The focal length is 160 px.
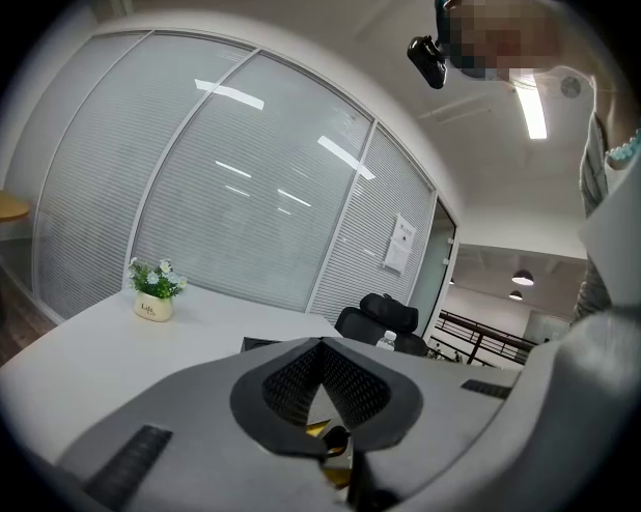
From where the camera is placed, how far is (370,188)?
3.821ft

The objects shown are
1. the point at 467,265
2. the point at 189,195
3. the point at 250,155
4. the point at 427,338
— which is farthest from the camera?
the point at 467,265

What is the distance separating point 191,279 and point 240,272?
0.281 m

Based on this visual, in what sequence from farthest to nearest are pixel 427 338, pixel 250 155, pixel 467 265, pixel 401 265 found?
pixel 467 265 → pixel 427 338 → pixel 401 265 → pixel 250 155

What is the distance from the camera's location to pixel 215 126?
2.156 ft

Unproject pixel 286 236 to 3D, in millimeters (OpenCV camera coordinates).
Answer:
(-203, -116, 930)

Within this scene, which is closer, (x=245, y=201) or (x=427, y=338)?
(x=245, y=201)

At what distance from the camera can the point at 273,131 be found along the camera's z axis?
2.648 ft

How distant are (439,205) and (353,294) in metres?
1.808

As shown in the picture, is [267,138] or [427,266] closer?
[267,138]

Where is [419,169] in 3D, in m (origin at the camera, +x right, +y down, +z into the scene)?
(1.086, -0.957, 1.431)

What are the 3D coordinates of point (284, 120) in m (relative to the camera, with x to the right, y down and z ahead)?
(-0.233, -0.882, 0.823)

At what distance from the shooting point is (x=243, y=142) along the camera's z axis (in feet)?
2.448

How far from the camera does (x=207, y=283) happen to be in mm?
759

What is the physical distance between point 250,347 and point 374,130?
166.1cm

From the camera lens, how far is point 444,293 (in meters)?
2.005

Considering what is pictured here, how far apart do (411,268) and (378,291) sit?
0.524 metres

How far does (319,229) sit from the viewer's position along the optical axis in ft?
3.341

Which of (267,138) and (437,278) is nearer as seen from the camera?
(267,138)

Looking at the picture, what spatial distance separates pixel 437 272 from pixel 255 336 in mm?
2598

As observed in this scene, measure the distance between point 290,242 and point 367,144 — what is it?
1002 millimetres

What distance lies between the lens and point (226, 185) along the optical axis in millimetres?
748

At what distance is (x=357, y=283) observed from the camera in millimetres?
1204
